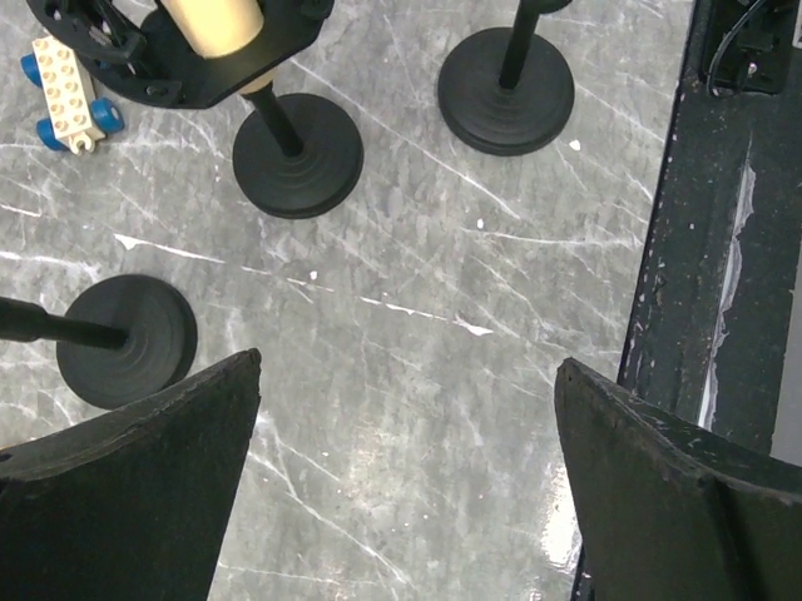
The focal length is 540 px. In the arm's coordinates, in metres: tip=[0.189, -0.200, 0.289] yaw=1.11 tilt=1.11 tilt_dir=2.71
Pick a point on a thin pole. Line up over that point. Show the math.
Thin pole: at (513, 68)
Spot straight below the gripper: (439, 404)
Gap right in the picture ≈ 0.057 m
Gap up in the picture ≈ 0.256 m
Picture right, in the arm's axes = (cos(yaw), sin(yaw)) = (cos(1.11), sin(1.11)) = (0.445, 0.896)
Picture up, in the arm's axes = (-sin(yaw), cos(yaw)) = (-0.896, 0.445)
Move = gap right * picture right + gap up * picture up = 0.057 * (0.445, 0.896) + 0.256 * (-0.896, 0.445) = (-0.204, 0.165) m
New position = tip + move = (0.189, -0.200) + (-0.204, 0.165) = (-0.015, -0.035) m
Distance to move = sqrt((-0.204)^2 + 0.165^2) = 0.262 m
Already lined up (within 0.02 m)? 0.262 >= 0.02, so no
